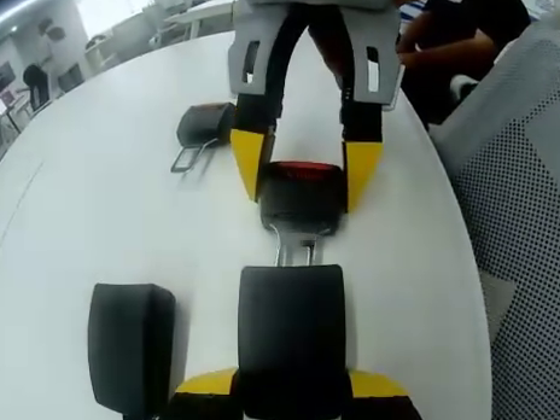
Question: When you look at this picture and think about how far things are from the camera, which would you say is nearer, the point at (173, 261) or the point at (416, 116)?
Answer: the point at (173, 261)

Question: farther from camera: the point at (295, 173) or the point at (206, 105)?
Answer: the point at (206, 105)

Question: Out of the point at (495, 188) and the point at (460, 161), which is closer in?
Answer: the point at (495, 188)

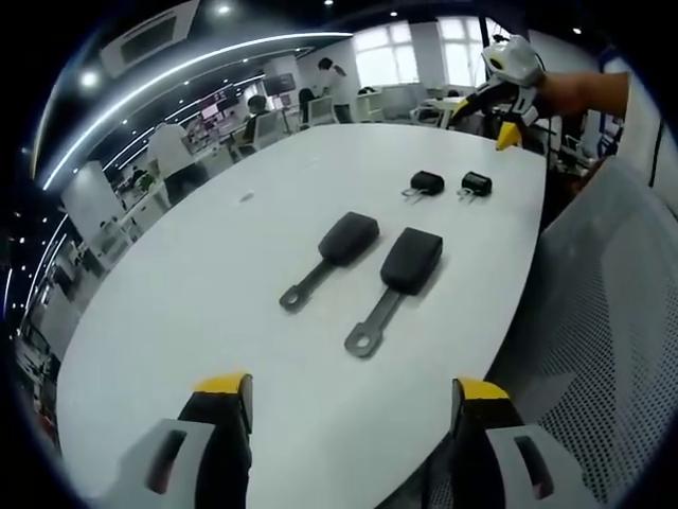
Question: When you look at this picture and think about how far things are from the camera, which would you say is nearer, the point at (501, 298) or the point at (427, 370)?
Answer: the point at (427, 370)

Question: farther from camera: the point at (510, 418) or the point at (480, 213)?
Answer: the point at (480, 213)

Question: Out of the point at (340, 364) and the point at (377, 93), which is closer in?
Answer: the point at (340, 364)

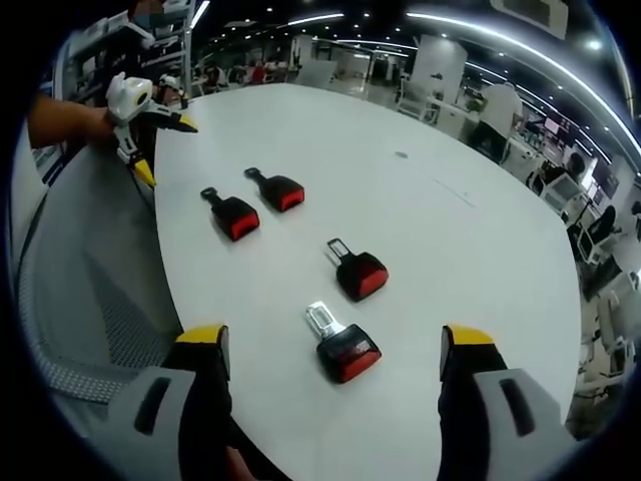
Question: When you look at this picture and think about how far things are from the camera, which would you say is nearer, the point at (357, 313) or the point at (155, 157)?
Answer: the point at (357, 313)

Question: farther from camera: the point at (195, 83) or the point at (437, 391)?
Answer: the point at (195, 83)

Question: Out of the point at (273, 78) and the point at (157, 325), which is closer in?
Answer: the point at (157, 325)

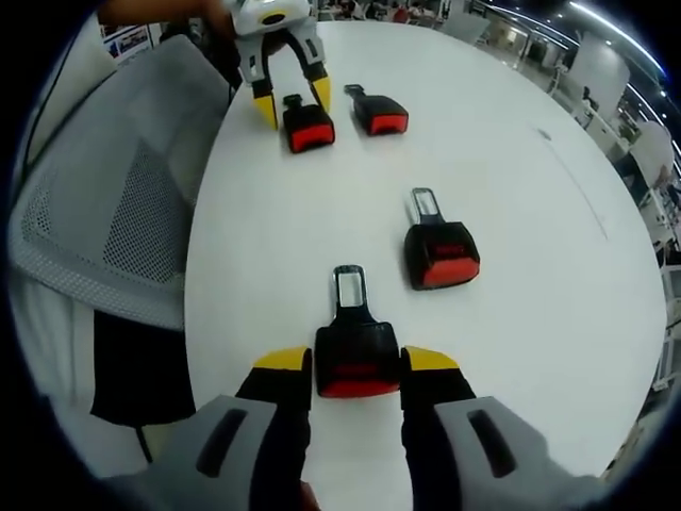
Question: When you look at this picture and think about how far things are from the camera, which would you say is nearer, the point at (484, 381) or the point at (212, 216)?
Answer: the point at (484, 381)

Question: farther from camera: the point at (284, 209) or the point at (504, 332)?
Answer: the point at (284, 209)

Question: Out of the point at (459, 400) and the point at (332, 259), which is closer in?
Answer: the point at (459, 400)

